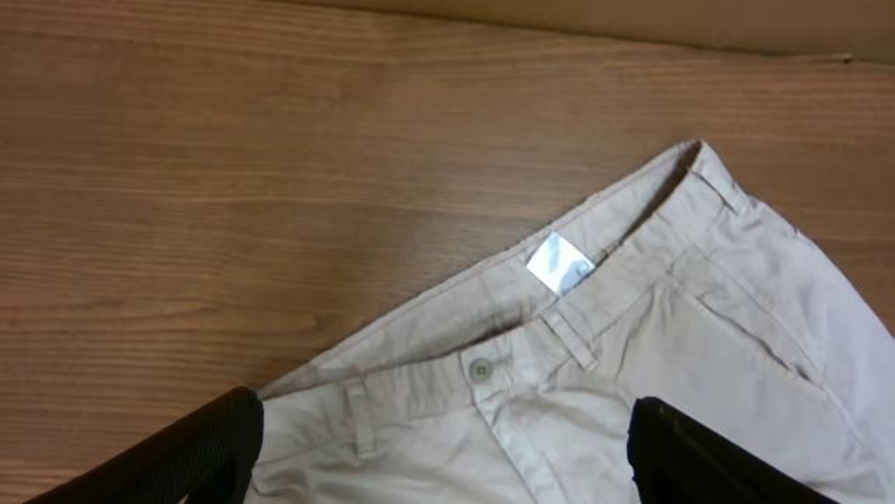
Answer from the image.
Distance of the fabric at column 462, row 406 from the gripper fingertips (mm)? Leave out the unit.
254
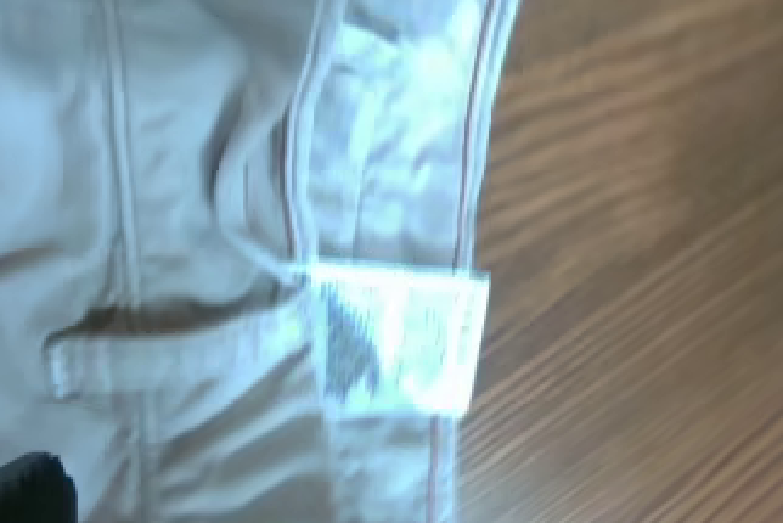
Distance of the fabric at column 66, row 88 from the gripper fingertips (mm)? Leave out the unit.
150
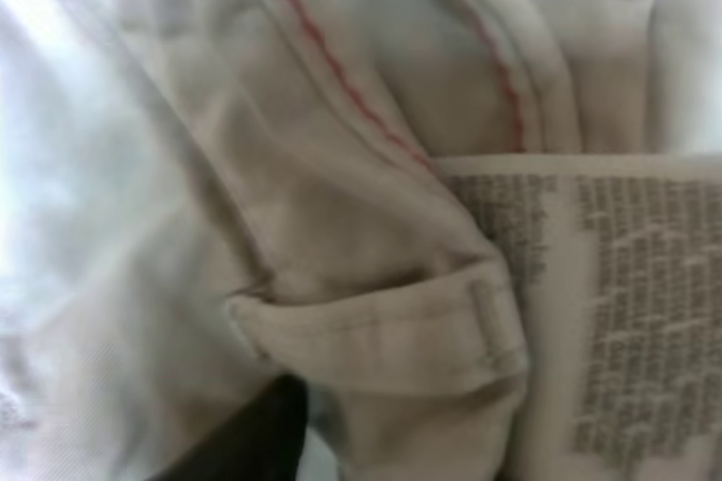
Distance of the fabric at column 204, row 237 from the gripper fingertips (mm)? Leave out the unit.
49
